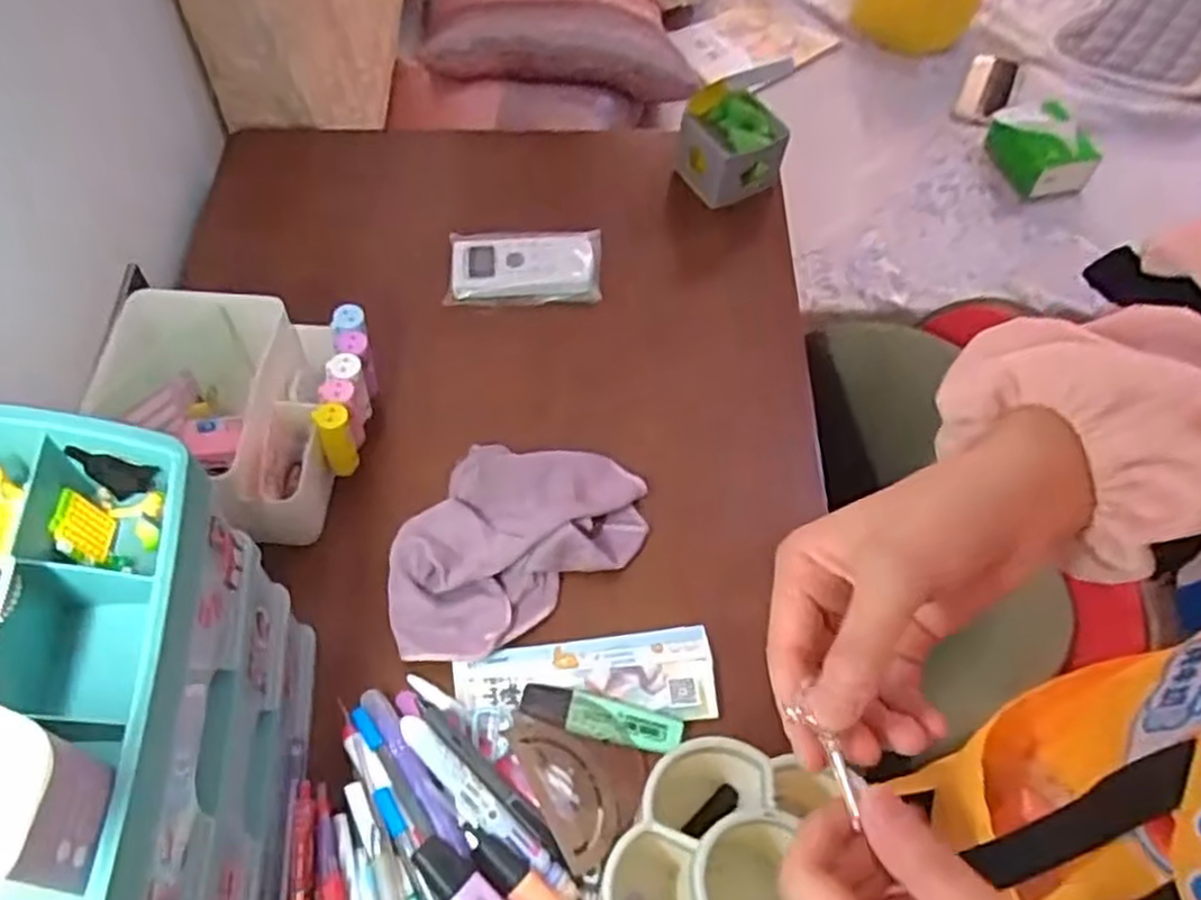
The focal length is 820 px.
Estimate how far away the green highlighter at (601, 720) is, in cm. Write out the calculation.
Opposite edges: (520, 696), (683, 740)
True size ≈ 10.9 cm
Apparent size = √((683 − 520)² + (740 − 696)²) = 169 px
Distance = focal length × true size / apparent size = 820 × 10.9 / 169 = 52.9 cm
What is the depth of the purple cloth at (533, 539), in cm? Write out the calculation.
Opposite edges: (396, 648), (644, 482)
True size ≈ 21.3 cm
Apparent size = √((644 − 396)² + (648 − 482)²) = 298 px
Distance = focal length × true size / apparent size = 820 × 21.3 / 298 = 58.6 cm
